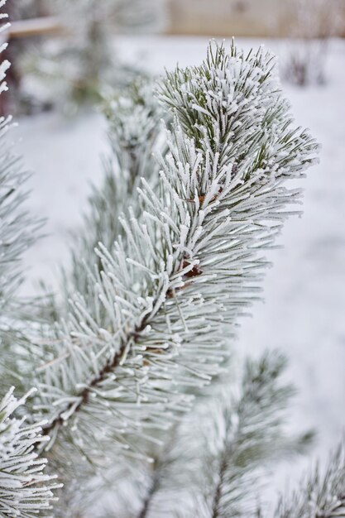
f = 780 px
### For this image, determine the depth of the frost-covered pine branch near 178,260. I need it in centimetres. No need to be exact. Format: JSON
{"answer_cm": 50}

